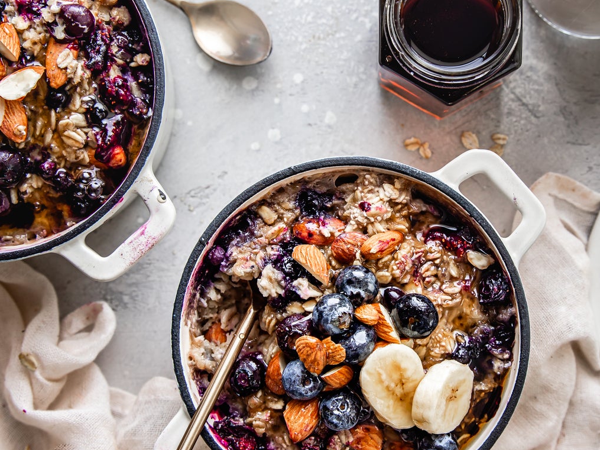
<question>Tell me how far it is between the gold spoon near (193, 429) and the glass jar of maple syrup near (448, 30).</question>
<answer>roughly 0.178 metres</answer>
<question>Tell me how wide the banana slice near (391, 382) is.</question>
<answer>roughly 0.027 metres</answer>
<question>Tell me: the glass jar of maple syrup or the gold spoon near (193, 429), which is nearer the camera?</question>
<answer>the gold spoon</answer>
